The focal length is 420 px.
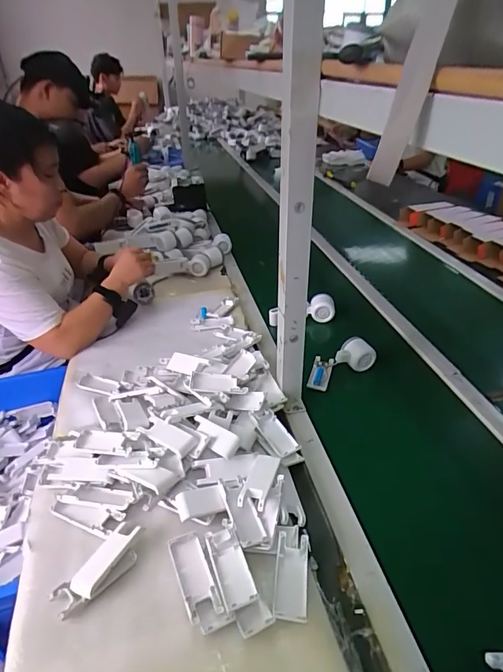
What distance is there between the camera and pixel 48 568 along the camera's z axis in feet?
1.76

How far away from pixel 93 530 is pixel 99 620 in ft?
0.38

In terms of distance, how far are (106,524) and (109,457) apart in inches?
3.72

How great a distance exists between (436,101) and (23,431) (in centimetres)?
99.3

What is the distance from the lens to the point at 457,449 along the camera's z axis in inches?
30.36

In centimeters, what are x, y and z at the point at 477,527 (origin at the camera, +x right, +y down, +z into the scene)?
(37.0, 31.3, 68.8)

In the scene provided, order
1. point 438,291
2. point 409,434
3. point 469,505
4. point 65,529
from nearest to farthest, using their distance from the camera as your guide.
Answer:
point 65,529 < point 469,505 < point 409,434 < point 438,291

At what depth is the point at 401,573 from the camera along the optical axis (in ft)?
2.27

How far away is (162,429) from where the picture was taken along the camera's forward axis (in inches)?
26.52

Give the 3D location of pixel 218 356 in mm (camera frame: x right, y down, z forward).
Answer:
(-67, 41, 858)

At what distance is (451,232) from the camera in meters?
1.46

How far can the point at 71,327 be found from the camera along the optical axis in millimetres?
847

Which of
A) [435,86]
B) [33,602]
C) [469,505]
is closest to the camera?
[435,86]

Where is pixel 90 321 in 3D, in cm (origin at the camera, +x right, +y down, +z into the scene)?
(-35.8, -3.3, 93.7)

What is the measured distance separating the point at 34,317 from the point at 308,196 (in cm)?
60.5

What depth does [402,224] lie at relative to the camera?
63.52 inches

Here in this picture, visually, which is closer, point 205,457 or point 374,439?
point 205,457

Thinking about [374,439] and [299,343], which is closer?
[299,343]

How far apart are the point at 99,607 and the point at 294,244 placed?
54.1 cm

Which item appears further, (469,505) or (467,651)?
(469,505)

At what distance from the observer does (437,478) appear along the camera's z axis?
76.0 cm

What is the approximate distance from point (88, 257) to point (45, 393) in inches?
15.63

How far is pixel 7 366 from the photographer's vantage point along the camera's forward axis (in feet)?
3.46
